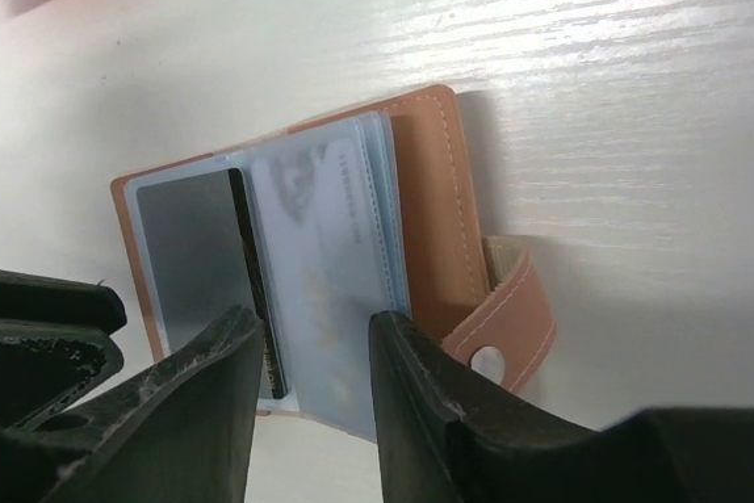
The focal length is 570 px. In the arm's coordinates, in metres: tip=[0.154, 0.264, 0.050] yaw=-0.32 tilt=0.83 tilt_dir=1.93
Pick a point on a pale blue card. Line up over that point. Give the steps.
Pale blue card: pixel (327, 243)
Where the gripper would land: (360, 298)
Gap right in the picture ≈ -0.013 m
Gap up in the picture ≈ 0.015 m
Picture right, in the arm's axes = (cos(yaw), sin(yaw)) = (cos(-0.32), sin(-0.32)) = (0.949, -0.315)
Picture up, in the arm's axes = (-sin(yaw), cos(yaw)) = (0.315, 0.949)
Move = gap right × picture right + gap up × picture up = -0.013 × (0.949, -0.315) + 0.015 × (0.315, 0.949) = (-0.008, 0.018) m
Goal = tip + move = (0.154, 0.264) + (-0.008, 0.018) = (0.146, 0.282) m
Distance to move = √((-0.008)² + 0.018²) = 0.01970 m
Already lined up (within 0.02 m)? 0.01970 < 0.02, so yes
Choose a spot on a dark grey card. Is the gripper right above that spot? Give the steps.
Dark grey card: pixel (185, 256)
Where the gripper would land: (360, 298)
Gap right in the picture ≈ -0.083 m
Gap up in the picture ≈ -0.002 m
Picture right, in the arm's axes = (cos(yaw), sin(yaw)) = (cos(-0.32), sin(-0.32)) = (0.949, -0.315)
Picture up, in the arm's axes = (-sin(yaw), cos(yaw)) = (0.315, 0.949)
Move = gap right × picture right + gap up × picture up = -0.083 × (0.949, -0.315) + (-0.002) × (0.315, 0.949) = (-0.079, 0.024) m
Goal = tip + move = (0.154, 0.264) + (-0.079, 0.024) = (0.075, 0.288) m
Distance to move = √((-0.079)² + 0.024²) = 0.083 m
Lined up (within 0.02 m)? 0.083 ≥ 0.02, so no
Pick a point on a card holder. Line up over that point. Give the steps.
Card holder: pixel (427, 192)
Where the gripper would land: (360, 298)
Gap right in the picture ≈ 0.016 m
Gap up in the picture ≈ 0.032 m
Picture right, in the arm's axes = (cos(yaw), sin(yaw)) = (cos(-0.32), sin(-0.32)) = (0.949, -0.315)
Picture up, in the arm's axes = (-sin(yaw), cos(yaw)) = (0.315, 0.949)
Move = gap right × picture right + gap up × picture up = 0.016 × (0.949, -0.315) + 0.032 × (0.315, 0.949) = (0.025, 0.025) m
Goal = tip + move = (0.154, 0.264) + (0.025, 0.025) = (0.179, 0.289) m
Distance to move = √(0.025² + 0.025²) = 0.035 m
Already lined up (within 0.02 m)? 0.035 ≥ 0.02, so no
